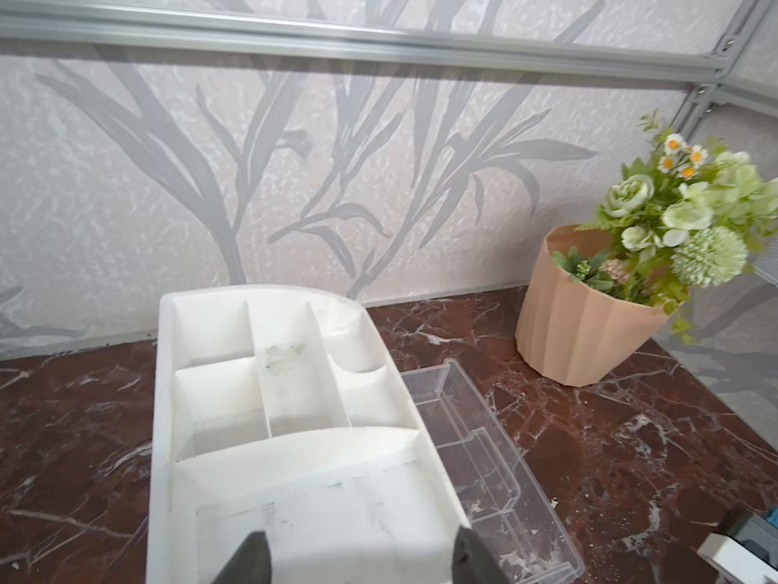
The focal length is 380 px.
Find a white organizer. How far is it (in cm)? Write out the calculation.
Position in the image: (293, 447)
Opposite edges: (151, 474), (453, 488)
Apparent size = √((453 - 151)² + (488 - 474)²) = 302 px
Real size ≈ 17.8 cm
Distance from the camera = focal length · real size / apparent size = 380 · 17.8 / 302 = 22.4 cm
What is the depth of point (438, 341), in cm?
67.4
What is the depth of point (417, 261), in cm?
73.4
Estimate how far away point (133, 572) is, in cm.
39.0
